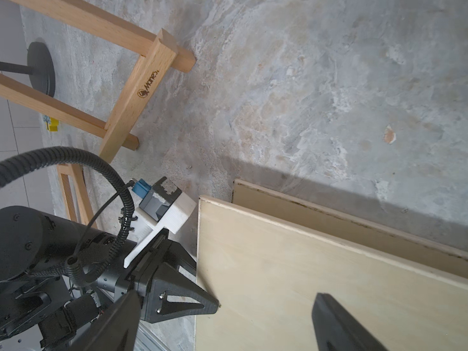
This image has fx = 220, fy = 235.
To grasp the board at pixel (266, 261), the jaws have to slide right.
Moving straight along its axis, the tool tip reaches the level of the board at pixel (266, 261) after 93 mm.
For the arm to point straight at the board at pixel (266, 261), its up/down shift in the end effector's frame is 75 mm down.
